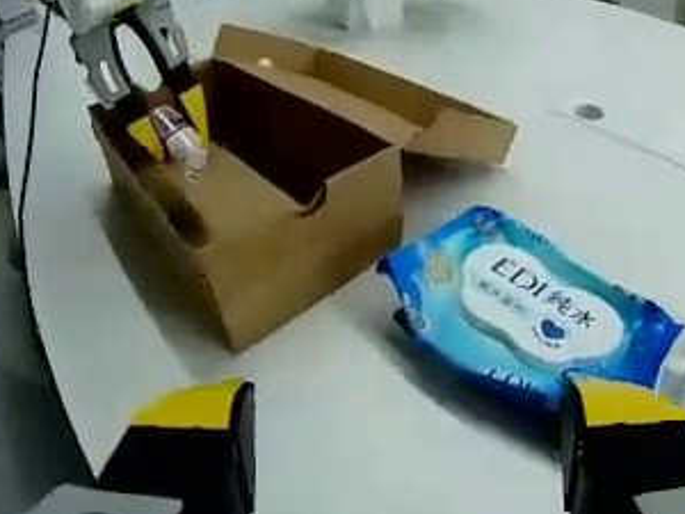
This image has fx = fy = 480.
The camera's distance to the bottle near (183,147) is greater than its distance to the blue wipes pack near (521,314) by 8.7 centimetres.
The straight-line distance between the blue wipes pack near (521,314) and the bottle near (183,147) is 26.7 centimetres.
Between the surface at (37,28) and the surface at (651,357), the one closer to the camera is the surface at (651,357).
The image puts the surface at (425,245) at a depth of 30.0 centimetres.
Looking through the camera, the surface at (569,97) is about 52.6 centimetres away.
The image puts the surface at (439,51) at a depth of 66.4 centimetres.
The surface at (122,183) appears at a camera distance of 40.4 centimetres.
